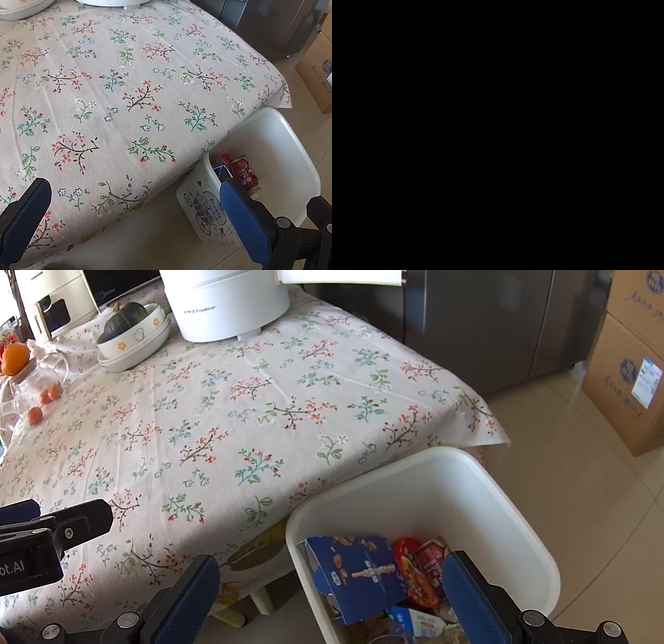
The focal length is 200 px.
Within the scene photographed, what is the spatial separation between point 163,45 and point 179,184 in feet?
1.052

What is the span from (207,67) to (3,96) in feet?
1.076

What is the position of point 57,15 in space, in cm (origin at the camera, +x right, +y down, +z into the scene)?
(-22.0, -25.0, 32.4)

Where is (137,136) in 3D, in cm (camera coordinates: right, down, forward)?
(-3.4, 0.1, 23.7)

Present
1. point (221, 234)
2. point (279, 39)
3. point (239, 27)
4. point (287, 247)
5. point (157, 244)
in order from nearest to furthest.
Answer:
point (287, 247) < point (221, 234) < point (157, 244) < point (239, 27) < point (279, 39)

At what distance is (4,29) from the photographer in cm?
28.6

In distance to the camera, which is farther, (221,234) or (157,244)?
(157,244)

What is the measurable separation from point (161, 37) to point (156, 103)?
15.9cm

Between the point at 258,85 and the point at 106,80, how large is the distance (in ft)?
0.837

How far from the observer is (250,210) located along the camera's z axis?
0.274 ft

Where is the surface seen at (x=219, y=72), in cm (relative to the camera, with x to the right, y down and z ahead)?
(9.3, -10.4, 32.5)

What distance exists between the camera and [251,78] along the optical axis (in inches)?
13.16

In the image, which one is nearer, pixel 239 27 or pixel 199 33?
pixel 199 33

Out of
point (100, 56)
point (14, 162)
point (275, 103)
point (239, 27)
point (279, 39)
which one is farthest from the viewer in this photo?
point (279, 39)

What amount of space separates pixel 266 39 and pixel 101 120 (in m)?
0.748

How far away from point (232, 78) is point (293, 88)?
32.96 inches

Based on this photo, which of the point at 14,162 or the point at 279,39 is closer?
the point at 14,162

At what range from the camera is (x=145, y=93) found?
0.271 meters

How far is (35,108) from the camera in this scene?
0.225 m

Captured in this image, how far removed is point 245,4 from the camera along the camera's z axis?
1.459ft

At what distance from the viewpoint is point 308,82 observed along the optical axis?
937mm

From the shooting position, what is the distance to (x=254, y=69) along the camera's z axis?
35.2 cm

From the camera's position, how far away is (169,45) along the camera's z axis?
13.18 inches
